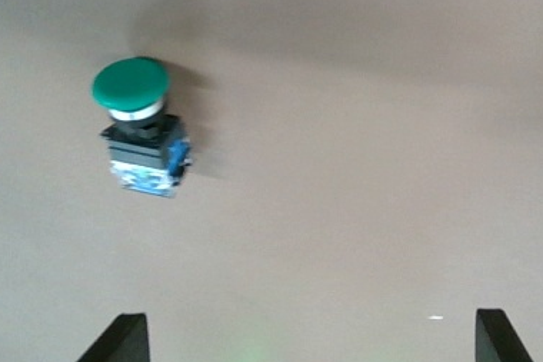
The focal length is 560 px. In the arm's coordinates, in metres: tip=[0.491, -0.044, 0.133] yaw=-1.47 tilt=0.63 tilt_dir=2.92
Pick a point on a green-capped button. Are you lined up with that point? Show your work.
Green-capped button: pixel (132, 85)
Spot straight below the gripper: (389, 66)
Offset right in the image ≈ -0.131 m
Offset up in the image ≈ -0.014 m
Image right, in the arm's axes = (cos(yaw), sin(yaw)) = (cos(-1.47), sin(-1.47)) = (0.101, -0.995)
Image up, in the arm's axes = (-sin(yaw), cos(yaw)) = (0.995, 0.101)
Move = offset right * image right + offset up * image up = -0.131 * (0.101, -0.995) + (-0.014) * (0.995, 0.101) = (-0.027, 0.129) m
Target = tip + move = (0.491, -0.044) + (-0.027, 0.129) = (0.464, 0.085) m
Length of the move = sqrt((-0.027)^2 + 0.129^2) = 0.132 m
Lined up (within 0.02 m)? 0.132 >= 0.02, so no
